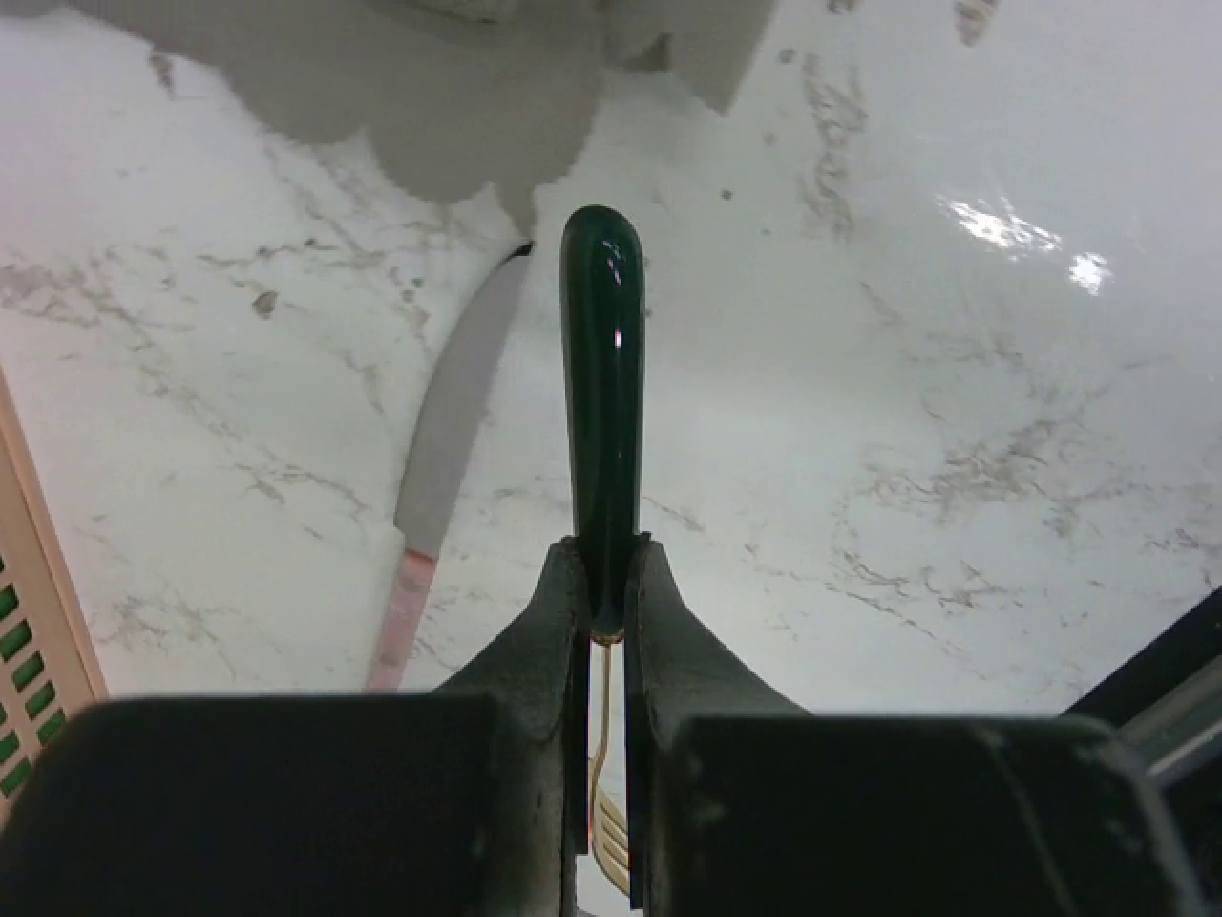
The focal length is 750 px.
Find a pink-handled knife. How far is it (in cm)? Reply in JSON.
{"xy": [455, 400], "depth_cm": 22.0}
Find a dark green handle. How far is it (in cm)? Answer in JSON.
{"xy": [600, 253], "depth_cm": 11.2}
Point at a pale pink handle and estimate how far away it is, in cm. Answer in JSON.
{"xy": [413, 577], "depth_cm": 25.9}
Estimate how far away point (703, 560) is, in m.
0.238
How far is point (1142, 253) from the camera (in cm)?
16.2
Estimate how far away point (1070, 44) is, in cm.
14.4
